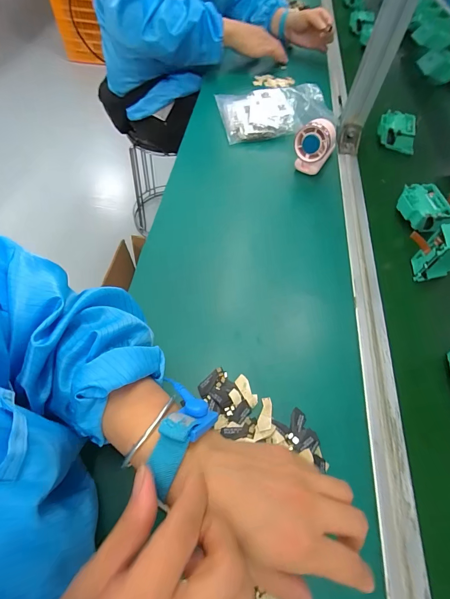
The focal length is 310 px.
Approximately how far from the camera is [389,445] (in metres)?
0.329

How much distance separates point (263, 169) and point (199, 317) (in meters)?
0.302

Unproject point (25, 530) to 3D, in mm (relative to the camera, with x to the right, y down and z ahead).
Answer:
(-100, 116, 157)

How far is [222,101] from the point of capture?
0.647m

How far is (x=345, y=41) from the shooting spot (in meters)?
1.035

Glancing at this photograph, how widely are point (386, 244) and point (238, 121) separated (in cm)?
36.4

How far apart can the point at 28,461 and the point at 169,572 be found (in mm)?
97

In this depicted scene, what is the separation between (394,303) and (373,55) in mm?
416

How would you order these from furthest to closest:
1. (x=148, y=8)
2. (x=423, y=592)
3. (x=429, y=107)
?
(x=429, y=107) > (x=148, y=8) > (x=423, y=592)

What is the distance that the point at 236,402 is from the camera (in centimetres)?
34.0

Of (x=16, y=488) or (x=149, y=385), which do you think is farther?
(x=149, y=385)

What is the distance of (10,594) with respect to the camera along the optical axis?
154mm

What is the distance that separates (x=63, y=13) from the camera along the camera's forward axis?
1958mm

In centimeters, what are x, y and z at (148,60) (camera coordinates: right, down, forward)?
(-18.8, -59.2, 77.7)

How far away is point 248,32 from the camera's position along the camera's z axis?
724mm

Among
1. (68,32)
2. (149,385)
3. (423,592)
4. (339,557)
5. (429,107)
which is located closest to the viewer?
(339,557)

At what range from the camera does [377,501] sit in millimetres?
301

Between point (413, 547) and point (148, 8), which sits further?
point (148, 8)

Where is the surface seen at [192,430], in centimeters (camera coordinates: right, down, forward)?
(-2.1, 8.4, 20.1)

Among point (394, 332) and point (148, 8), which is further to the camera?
point (148, 8)

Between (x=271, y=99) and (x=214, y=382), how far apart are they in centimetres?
57.5

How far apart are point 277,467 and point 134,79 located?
0.985 m

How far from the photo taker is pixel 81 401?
21.6 centimetres
